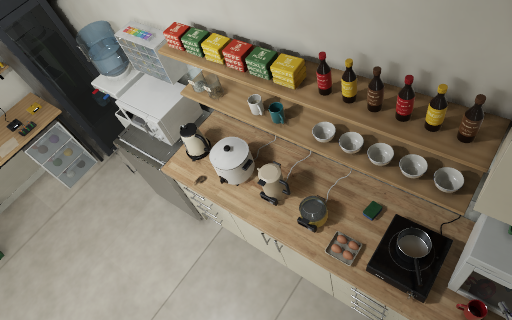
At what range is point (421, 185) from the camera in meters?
1.56

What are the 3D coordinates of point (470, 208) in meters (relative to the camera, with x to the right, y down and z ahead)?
(1.048, 0.237, 1.783)

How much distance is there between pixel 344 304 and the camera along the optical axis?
101.08 inches

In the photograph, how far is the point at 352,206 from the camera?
6.717 feet

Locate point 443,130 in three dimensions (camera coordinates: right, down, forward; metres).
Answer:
(0.677, -0.107, 1.318)

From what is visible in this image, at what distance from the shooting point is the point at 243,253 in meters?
2.95

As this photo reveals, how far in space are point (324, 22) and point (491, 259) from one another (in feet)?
3.62

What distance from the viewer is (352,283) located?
5.950ft

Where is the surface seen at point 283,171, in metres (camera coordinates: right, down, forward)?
(0.172, 0.072, 2.281)

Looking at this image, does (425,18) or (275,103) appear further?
(275,103)

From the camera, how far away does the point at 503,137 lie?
1254mm

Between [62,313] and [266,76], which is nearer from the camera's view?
[266,76]

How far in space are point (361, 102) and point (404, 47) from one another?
0.26 m

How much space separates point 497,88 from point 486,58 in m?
0.12

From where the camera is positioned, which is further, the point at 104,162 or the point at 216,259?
the point at 104,162

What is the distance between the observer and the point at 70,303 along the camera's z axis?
302.2 centimetres

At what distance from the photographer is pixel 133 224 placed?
3338 millimetres

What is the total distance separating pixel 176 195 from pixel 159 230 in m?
0.57

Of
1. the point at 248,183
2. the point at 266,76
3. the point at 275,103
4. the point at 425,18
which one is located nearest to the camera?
the point at 425,18

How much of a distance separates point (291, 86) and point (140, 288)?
7.308 feet

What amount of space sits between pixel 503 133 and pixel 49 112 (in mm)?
3398

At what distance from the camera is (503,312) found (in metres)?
1.41

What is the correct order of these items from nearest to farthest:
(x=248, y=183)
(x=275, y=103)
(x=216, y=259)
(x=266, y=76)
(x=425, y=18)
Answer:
(x=425, y=18) → (x=266, y=76) → (x=275, y=103) → (x=248, y=183) → (x=216, y=259)
